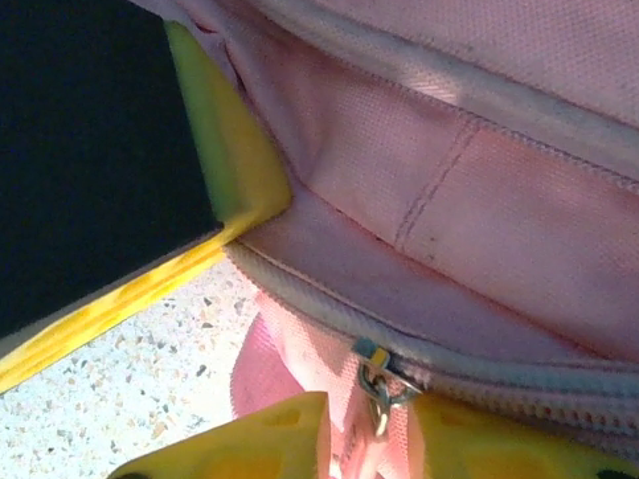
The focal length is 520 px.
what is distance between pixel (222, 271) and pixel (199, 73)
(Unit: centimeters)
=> It comes to 9.7cm.
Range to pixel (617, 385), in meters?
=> It's 0.065m away.
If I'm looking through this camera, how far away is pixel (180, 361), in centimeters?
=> 17.3cm from the camera.
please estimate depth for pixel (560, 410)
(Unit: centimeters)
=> Around 6.8cm.
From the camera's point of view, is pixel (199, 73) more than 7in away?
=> No
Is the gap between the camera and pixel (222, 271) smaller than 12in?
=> Yes
